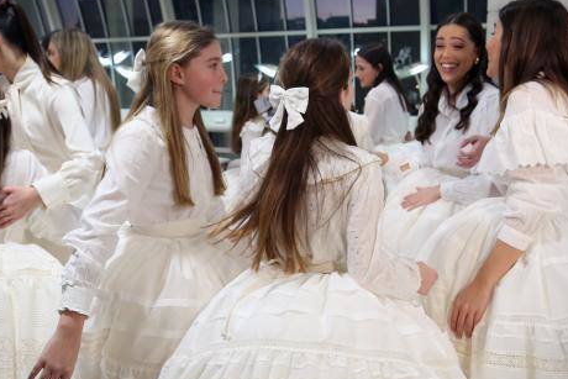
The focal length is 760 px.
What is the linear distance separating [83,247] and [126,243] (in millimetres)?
338

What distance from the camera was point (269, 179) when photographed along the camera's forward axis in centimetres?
219

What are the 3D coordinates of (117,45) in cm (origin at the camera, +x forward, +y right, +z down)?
(1793, -391, -338)

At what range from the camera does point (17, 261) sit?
2670mm

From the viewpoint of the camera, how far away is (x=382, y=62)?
6.06 metres

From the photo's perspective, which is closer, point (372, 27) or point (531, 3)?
point (531, 3)

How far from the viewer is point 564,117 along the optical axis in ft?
7.81

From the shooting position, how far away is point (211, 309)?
2126 millimetres

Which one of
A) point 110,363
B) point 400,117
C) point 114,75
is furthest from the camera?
point 114,75

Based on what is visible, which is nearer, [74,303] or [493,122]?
[74,303]

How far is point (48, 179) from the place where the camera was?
113 inches

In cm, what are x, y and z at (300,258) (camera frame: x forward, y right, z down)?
(221, 5, 20)

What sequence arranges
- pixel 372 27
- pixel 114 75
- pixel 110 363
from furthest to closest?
pixel 114 75, pixel 372 27, pixel 110 363

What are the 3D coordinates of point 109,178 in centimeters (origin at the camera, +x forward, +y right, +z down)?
(227, -53, -3)

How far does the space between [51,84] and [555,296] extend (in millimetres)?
2335

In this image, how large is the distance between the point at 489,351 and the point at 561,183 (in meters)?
0.57

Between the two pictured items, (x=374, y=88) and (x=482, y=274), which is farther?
(x=374, y=88)

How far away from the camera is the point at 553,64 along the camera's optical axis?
8.19 feet

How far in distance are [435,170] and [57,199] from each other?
5.53ft

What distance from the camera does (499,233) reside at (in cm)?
231

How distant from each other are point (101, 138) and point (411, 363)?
261 centimetres

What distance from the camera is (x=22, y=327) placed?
8.03 feet

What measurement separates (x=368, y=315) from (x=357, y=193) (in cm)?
35
